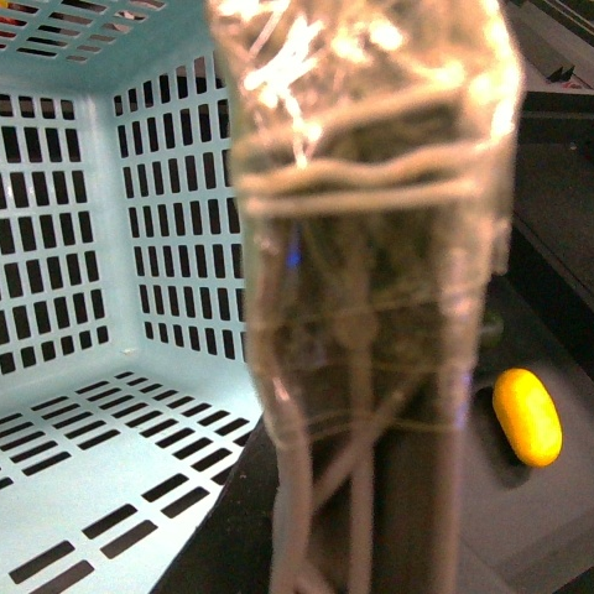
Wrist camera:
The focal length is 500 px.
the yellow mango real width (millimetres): 73
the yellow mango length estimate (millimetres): 128
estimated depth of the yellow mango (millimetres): 626
